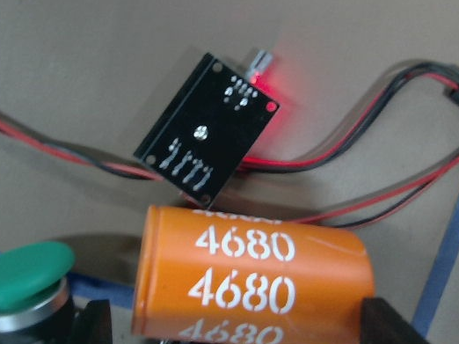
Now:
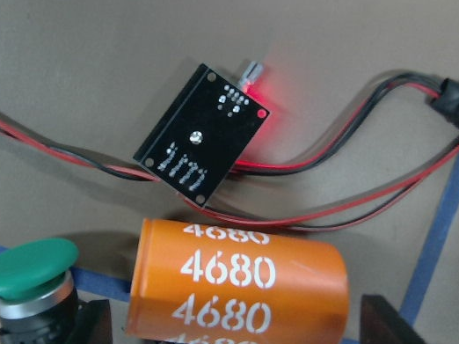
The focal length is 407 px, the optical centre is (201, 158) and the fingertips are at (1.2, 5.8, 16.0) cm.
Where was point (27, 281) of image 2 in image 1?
[19, 291]
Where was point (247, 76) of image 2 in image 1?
[255, 66]
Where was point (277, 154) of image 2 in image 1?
[287, 150]
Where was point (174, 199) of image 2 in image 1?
[177, 199]
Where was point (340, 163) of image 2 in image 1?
[354, 159]
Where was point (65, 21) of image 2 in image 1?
[59, 7]
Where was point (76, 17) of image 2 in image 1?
[72, 3]
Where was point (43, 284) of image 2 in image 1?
[37, 294]
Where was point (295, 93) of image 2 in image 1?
[307, 85]
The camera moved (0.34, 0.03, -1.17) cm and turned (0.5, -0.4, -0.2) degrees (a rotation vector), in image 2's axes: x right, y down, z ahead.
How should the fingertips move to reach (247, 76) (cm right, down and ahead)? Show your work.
Match in image 1: (255, 66)
Lens distortion: small
With the camera's turn undone = (255, 66) rotated by (-0.5, 0.4, 0.2) degrees = (258, 70)
Parallax in x = 258 - 247 = 11 px
Pixels from centre = 258 - 201 = 57 px
Depth = (focal length × move right - pixels from centre × move ahead) / parallax = (407 × 0.34 - 57 × (-1.17)) / 11 = (138.38 - (-66.69)) / 11 = 205.07 / 11 = 18.6 cm
Right of the camera = (x - centre x) × depth / focal length = (247 - 201) × 18.6 / 407 = 2.1 cm
Down from the camera = (y - centre y) × depth / focal length = (76 - 158) × 18.6 / 407 = -3.7 cm
Offset = (right, down, depth) - fingertips = (2.1, -3.7, 18.6) - (1.2, 5.8, 16.0) = (0.9, -9.5, 2.6) cm
Would closing now pinch that exact spot? no
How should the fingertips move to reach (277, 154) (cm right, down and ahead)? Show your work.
Match in image 1: (287, 150)
Lens distortion: small
With the camera's turn undone = (287, 150) rotated by (-0.5, 0.4, 0.2) degrees = (290, 154)
Parallax in x = 290 - 277 = 13 px
Pixels from centre = 290 - 201 = 89 px
Depth = (focal length × move right - pixels from centre × move ahead) / parallax = (407 × 0.34 - 89 × (-1.17)) / 13 = (138.38 - (-104.13)) / 13 = 242.51 / 13 = 18.7 cm
Right of the camera = (x - centre x) × depth / focal length = (277 - 201) × 18.7 / 407 = 3.5 cm
Down from the camera = (y - centre y) × depth / focal length = (154 - 158) × 18.7 / 407 = -0.2 cm
Offset = (right, down, depth) - fingertips = (3.5, -0.2, 18.7) - (1.2, 5.8, 16.0) = (2.3, -6.0, 2.7) cm
Would closing now pinch that exact spot? no
